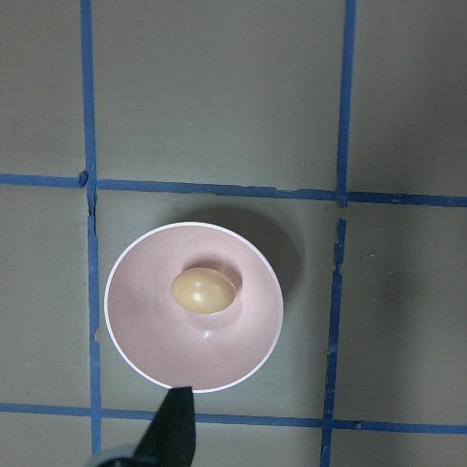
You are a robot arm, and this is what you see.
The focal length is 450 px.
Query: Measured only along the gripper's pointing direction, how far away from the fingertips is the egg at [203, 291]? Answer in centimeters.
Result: 24.3 centimeters
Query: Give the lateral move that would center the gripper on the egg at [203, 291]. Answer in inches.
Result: left by 3.7 inches
